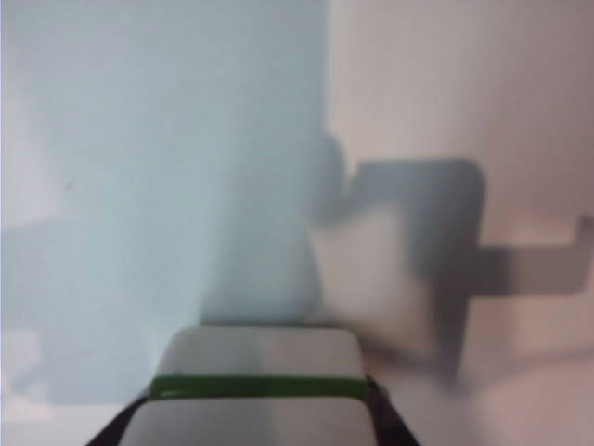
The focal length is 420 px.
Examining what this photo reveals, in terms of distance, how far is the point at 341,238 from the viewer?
0.104 meters

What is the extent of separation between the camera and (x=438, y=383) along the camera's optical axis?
0.119 m

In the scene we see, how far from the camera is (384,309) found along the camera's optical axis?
111mm

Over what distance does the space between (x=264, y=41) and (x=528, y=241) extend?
7.9cm

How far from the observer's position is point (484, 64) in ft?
0.301

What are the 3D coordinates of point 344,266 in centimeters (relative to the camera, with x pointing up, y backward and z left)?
(-1.1, -10.7, -1.0)

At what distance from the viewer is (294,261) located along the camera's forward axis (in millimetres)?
106

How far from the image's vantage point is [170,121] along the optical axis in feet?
0.309

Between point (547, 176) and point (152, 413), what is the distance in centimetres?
9.9

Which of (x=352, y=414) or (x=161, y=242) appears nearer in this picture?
(x=352, y=414)

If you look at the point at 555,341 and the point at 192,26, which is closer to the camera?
the point at 192,26

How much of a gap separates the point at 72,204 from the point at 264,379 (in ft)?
0.200

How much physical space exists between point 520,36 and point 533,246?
0.050 metres

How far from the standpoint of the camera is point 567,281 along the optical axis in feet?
0.359

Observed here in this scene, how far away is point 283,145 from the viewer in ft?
0.317

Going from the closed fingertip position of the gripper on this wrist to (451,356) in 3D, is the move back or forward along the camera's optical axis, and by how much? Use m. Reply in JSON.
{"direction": "forward", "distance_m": 0.021}

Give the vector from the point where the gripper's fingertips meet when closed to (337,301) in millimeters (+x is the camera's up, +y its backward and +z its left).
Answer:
(18, -15, -18)

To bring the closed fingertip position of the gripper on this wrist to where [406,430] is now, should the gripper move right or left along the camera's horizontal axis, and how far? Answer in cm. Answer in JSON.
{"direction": "right", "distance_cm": 2.8}

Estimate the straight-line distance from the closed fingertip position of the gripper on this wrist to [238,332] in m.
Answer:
0.015

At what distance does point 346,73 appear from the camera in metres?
0.092

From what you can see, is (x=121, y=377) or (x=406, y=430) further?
(x=121, y=377)

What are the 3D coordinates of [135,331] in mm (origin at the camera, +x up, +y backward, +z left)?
(-28, -112, 45)

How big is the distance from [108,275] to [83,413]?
46mm

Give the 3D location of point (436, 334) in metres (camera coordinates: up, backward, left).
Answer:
(-0.030, -0.114, -0.035)

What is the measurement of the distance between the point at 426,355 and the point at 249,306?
5.0 centimetres
